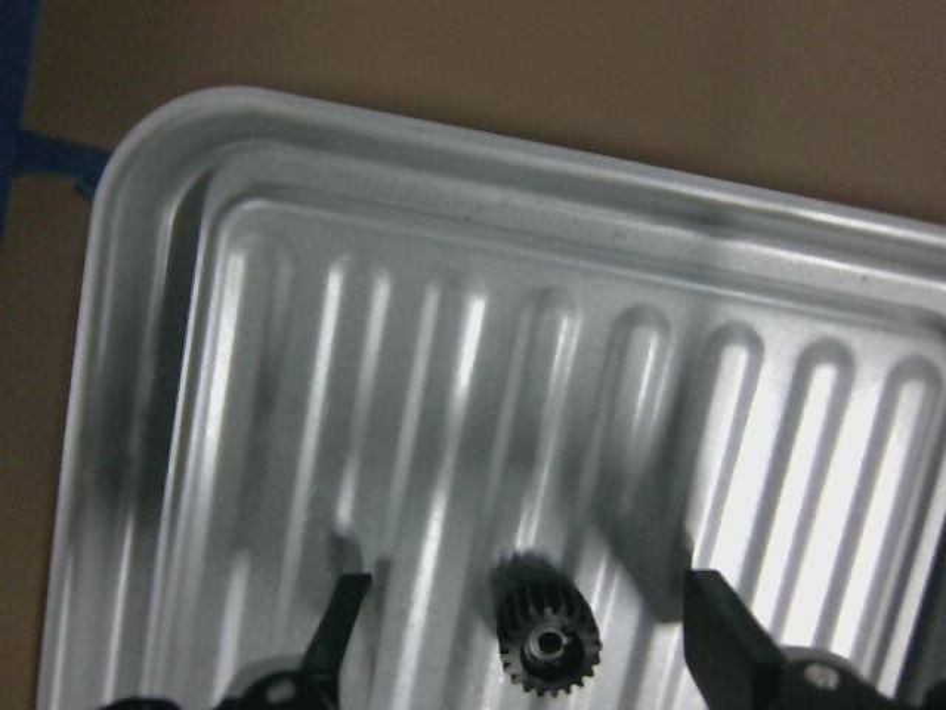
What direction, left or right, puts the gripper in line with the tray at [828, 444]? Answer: Right, I think.
